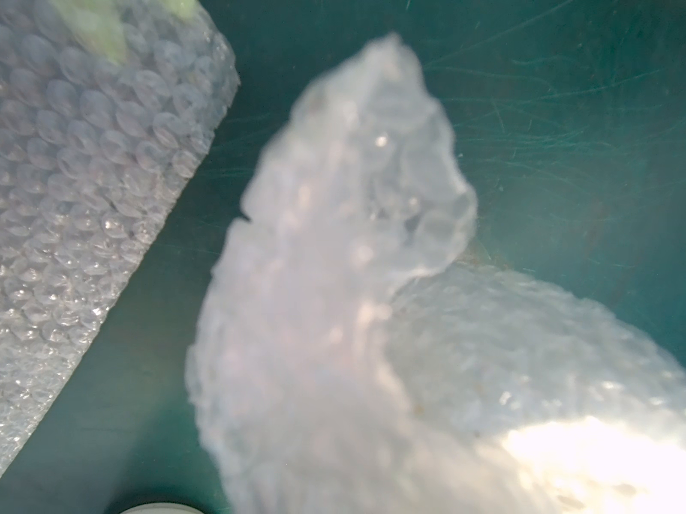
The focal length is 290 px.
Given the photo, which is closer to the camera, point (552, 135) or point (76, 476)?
point (552, 135)

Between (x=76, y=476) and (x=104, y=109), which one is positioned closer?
(x=104, y=109)

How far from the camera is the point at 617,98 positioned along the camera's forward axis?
0.131m

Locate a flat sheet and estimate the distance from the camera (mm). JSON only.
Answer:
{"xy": [28, 200], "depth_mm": 97}

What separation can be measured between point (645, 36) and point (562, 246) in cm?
8.4

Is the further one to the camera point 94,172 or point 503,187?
point 503,187

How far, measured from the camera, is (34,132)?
0.089 meters

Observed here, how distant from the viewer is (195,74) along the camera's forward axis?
3.77 inches

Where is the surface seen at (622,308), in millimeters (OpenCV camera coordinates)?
(168, 29, 184)

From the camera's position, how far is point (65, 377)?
0.425 feet

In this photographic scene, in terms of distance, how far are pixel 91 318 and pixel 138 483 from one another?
4.50 inches

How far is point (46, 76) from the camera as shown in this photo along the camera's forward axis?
0.084 metres

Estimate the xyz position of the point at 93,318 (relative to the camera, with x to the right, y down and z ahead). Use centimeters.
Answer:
(-11.2, 2.6, 12.1)

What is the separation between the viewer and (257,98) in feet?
0.344

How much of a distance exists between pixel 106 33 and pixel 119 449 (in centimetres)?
18.8

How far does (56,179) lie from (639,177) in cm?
25.0

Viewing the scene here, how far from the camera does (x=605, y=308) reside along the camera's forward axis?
0.181m

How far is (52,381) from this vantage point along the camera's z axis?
0.423 ft
